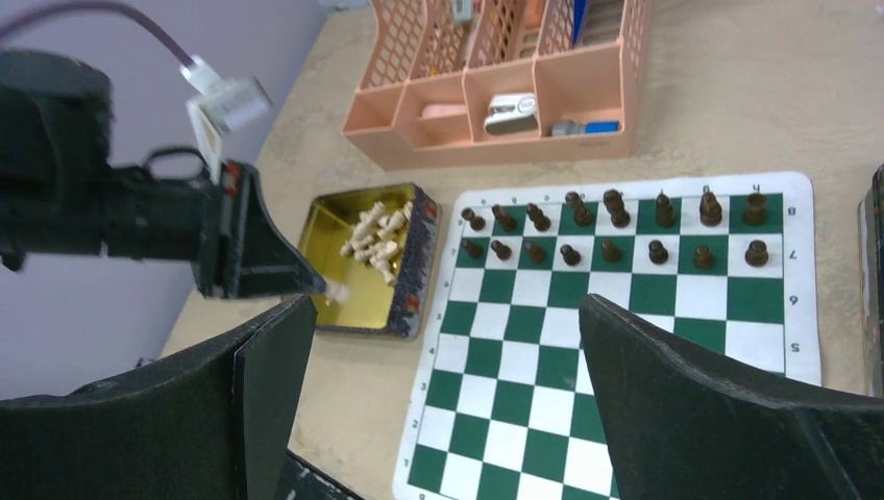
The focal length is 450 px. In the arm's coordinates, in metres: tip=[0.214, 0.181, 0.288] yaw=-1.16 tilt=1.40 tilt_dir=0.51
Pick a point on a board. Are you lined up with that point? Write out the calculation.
Board: at (505, 432)
Spot straight below the gripper: (622, 413)
Offset right in the picture ~ -0.102 m
Offset up in the picture ~ -0.009 m
Picture right, in the arm's axes = (cos(yaw), sin(yaw)) = (cos(-1.16), sin(-1.16)) = (0.399, -0.917)
Picture up, in the arm's axes = (-sin(yaw), cos(yaw)) = (0.917, 0.399)
Move = offset right * picture right + offset up * picture up = -0.102 * (0.399, -0.917) + (-0.009) * (0.917, 0.399) = (-0.049, 0.090) m
Goal = tip + move = (0.214, 0.181) + (-0.049, 0.090) = (0.165, 0.271) m
Length of the move = sqrt((-0.049)**2 + 0.090**2) = 0.102 m
Lined up (within 0.02 m)? 0.102 >= 0.02, so no
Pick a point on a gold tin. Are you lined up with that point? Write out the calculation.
Gold tin: at (372, 313)
Spot straight below the gripper: (622, 413)
Offset right in the picture ~ -0.258 m
Offset up in the picture ~ 0.130 m
Picture right, in the arm's axes = (cos(yaw), sin(yaw)) = (cos(-1.16), sin(-1.16)) = (0.399, -0.917)
Picture up, in the arm's axes = (-sin(yaw), cos(yaw)) = (0.917, 0.399)
Move = offset right * picture right + offset up * picture up = -0.258 * (0.399, -0.917) + 0.130 * (0.917, 0.399) = (0.016, 0.288) m
Goal = tip + move = (0.214, 0.181) + (0.016, 0.288) = (0.230, 0.469) m
Length of the move = sqrt(0.016**2 + 0.288**2) = 0.288 m
Lined up (within 0.02 m)? 0.288 >= 0.02, so no
